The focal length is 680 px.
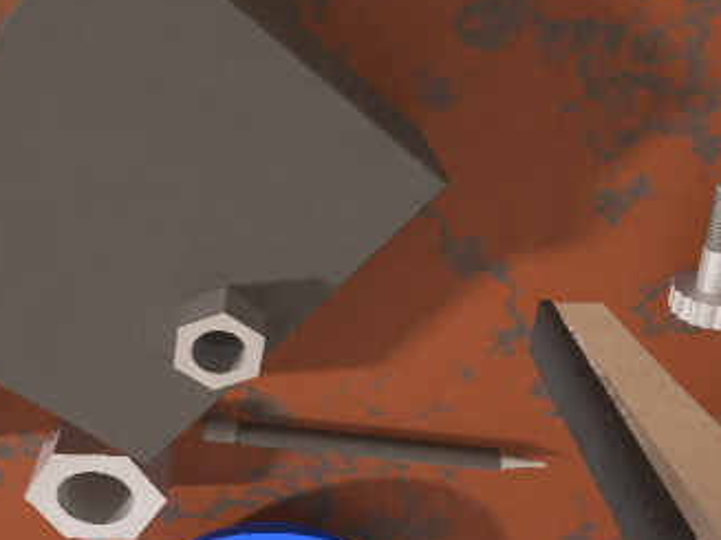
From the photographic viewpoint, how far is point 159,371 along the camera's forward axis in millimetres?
163

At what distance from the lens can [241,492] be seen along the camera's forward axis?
0.24 m

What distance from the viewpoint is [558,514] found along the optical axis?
264 mm

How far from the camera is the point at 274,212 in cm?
14.4
